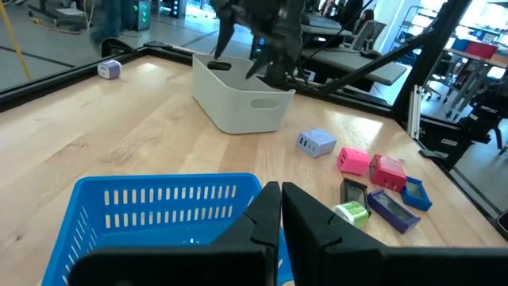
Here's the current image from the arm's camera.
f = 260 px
Between the red block @ (x=389, y=178) and the image centre, which has the larger pixel x-coordinate, the object or the centre?
[A] the centre [B] the object
B
Suppose a check flags an error unless the red block @ (x=389, y=178) sits left of the gripper from the camera's view. Would the check pass?
[A] no [B] yes
A
